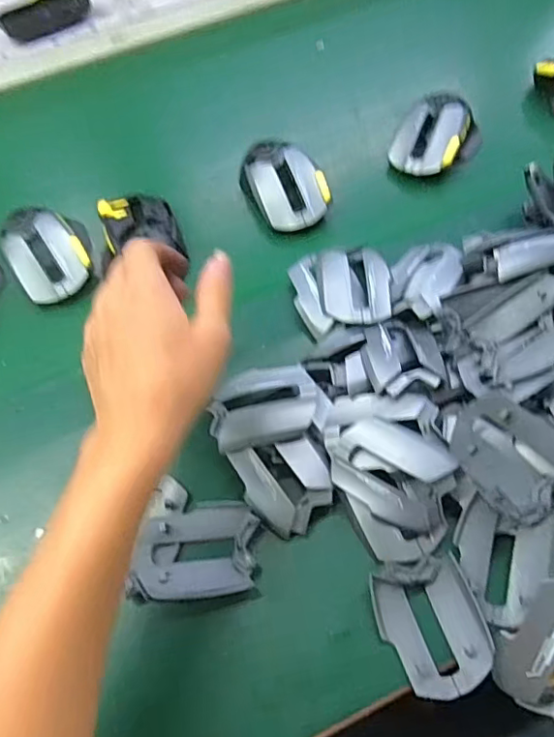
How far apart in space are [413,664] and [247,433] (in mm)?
177

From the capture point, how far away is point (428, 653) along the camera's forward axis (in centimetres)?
35.5

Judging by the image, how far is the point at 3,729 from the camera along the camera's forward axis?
24.0cm

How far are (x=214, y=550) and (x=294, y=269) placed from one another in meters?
0.233

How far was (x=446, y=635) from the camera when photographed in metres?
0.359

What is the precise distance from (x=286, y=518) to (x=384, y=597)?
7.9 cm

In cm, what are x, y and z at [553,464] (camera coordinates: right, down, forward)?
(17.8, 6.2, 37.3)

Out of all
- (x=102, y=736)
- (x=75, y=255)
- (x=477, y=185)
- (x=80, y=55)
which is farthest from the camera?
(x=80, y=55)

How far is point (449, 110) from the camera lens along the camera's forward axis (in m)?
0.540

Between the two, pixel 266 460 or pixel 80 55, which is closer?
pixel 266 460

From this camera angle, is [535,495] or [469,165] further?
[469,165]

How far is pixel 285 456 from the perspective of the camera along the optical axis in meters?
0.398

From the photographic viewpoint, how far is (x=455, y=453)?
383mm

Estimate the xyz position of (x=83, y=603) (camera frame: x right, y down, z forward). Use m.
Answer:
(-0.090, 0.110, 0.270)

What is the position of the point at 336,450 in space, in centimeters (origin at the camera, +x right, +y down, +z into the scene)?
(4.0, 5.5, 39.2)

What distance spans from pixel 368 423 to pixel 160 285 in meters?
0.168

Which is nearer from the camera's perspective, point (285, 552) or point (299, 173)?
point (285, 552)

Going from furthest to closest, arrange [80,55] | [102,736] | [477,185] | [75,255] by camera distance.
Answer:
[80,55] → [477,185] → [75,255] → [102,736]

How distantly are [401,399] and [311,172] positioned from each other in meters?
0.235

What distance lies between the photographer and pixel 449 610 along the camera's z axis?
0.363 metres

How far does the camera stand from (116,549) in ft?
0.932

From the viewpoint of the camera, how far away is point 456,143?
1.715ft
